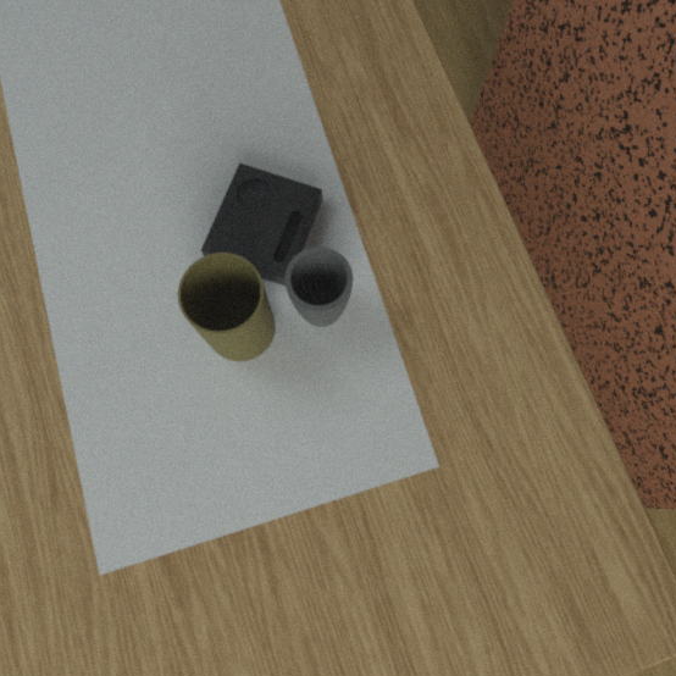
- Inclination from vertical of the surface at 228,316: 90 degrees
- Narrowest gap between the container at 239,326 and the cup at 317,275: 1.5 cm
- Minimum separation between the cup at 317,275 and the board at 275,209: 1.3 cm
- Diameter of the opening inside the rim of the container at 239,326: 5.6 cm
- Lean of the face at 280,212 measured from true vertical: 90 degrees
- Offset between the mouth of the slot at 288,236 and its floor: 1.1 cm
